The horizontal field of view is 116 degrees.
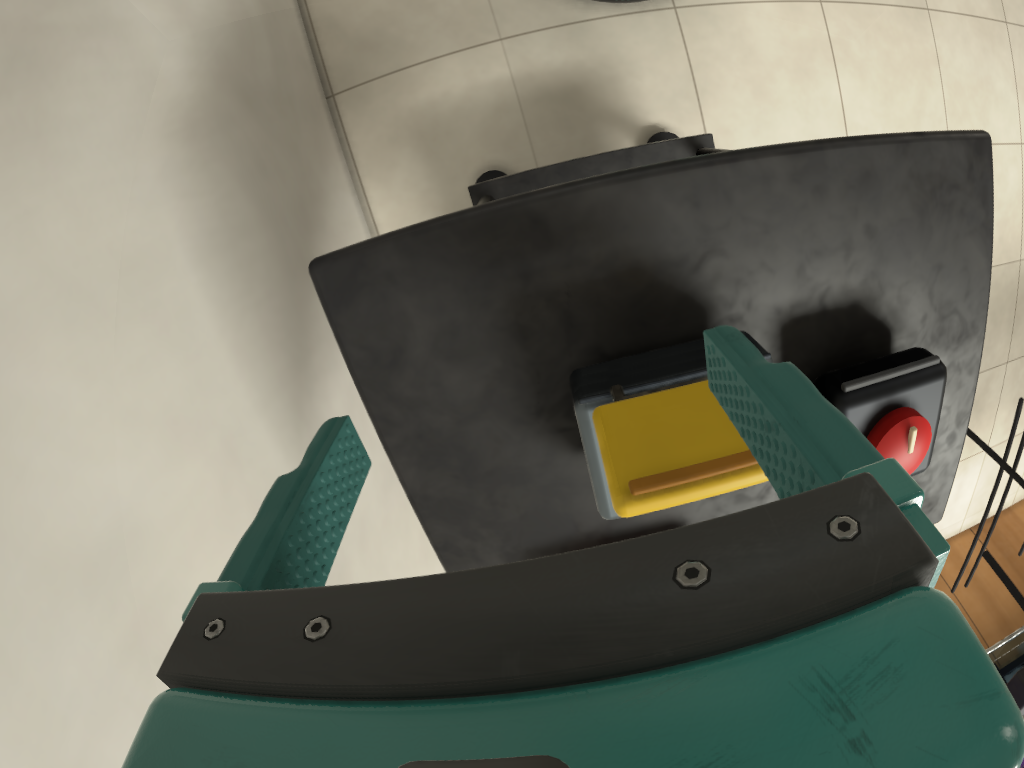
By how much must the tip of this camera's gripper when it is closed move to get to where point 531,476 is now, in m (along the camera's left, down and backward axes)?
(-0.012, 0.075, -0.282)

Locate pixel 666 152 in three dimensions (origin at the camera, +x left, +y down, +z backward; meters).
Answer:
(-0.301, -0.451, -0.888)

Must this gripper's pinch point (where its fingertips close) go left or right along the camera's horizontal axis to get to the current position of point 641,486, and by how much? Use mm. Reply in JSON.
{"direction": "right", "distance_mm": 53}

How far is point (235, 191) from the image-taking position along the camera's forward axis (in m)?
0.676

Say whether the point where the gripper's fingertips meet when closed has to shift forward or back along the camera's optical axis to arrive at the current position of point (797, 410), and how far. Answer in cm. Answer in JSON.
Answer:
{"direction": "back", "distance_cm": 5.8}

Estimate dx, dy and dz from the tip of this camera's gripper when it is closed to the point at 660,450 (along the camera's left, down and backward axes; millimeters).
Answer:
(-68, 27, -88)

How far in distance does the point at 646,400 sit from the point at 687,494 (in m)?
0.079

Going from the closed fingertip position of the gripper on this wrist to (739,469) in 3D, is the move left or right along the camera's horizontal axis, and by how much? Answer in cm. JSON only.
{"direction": "right", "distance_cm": 9.9}

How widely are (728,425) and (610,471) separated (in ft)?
0.216

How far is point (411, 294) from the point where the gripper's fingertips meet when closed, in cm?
23.4

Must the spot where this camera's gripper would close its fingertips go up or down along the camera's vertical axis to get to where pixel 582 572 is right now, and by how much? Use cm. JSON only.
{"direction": "down", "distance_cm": 1.8}

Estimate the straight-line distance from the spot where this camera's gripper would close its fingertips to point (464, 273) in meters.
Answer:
0.222

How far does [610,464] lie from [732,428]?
65 millimetres

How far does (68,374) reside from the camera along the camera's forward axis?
1.124 feet

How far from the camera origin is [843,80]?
102.6 centimetres

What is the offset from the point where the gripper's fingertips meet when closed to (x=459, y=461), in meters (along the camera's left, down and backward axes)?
(0.049, 0.061, -0.276)

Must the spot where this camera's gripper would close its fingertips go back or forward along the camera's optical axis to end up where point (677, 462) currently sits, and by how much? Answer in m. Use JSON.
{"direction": "forward", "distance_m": 0.076}

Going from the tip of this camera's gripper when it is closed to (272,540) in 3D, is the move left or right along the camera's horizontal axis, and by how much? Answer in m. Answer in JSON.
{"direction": "left", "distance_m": 0.060}

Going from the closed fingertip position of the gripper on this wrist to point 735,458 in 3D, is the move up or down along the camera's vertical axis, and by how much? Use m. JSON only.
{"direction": "down", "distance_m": 0.029}

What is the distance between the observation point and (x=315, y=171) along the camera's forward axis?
0.988 metres
